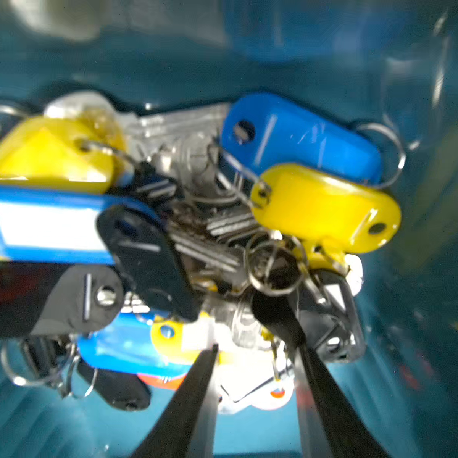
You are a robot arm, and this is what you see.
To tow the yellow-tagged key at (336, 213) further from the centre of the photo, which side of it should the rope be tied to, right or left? Right.
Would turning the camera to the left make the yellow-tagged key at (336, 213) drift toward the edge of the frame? Yes.
